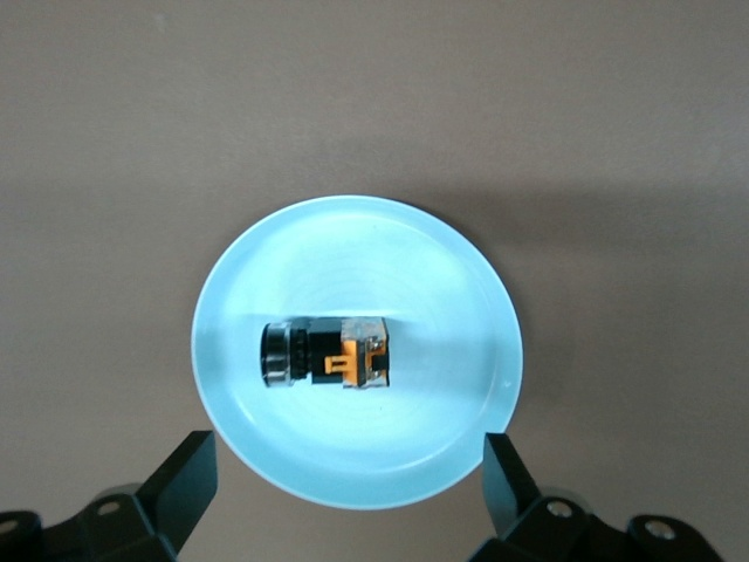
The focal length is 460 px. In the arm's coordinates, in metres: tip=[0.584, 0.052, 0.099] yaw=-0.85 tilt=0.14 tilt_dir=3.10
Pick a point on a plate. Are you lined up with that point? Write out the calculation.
Plate: pixel (468, 294)
Spot straight below the gripper: (370, 381)
Gap right in the picture ≈ 0.052 m
Gap up in the picture ≈ 0.040 m
Picture right, in the arm's axes = (cos(yaw), sin(yaw)) = (cos(-0.85), sin(-0.85)) = (0.660, -0.751)
Picture up, in the arm's axes = (-sin(yaw), cos(yaw)) = (0.751, 0.660)
Move = gap right * picture right + gap up * picture up = 0.052 * (0.660, -0.751) + 0.040 * (0.751, 0.660) = (0.064, -0.013) m
Target = tip + move = (0.584, 0.052) + (0.064, -0.013) = (0.648, 0.039) m
Distance to move = sqrt(0.064^2 + (-0.013)^2) = 0.065 m
Lined up (within 0.02 m)? 0.065 >= 0.02, so no
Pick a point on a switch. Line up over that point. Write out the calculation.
Switch: pixel (325, 354)
Spot straight below the gripper: (370, 381)
Gap right in the picture ≈ -0.023 m
Gap up in the picture ≈ 0.015 m
Picture right, in the arm's axes = (cos(yaw), sin(yaw)) = (cos(-0.85), sin(-0.85)) = (0.660, -0.751)
Picture up, in the arm's axes = (-sin(yaw), cos(yaw)) = (0.751, 0.660)
Move = gap right * picture right + gap up * picture up = -0.023 * (0.660, -0.751) + 0.015 * (0.751, 0.660) = (-0.004, 0.027) m
Target = tip + move = (0.584, 0.052) + (-0.004, 0.027) = (0.580, 0.079) m
Distance to move = sqrt((-0.004)^2 + 0.027^2) = 0.027 m
Already lined up (within 0.02 m)? 0.027 >= 0.02, so no
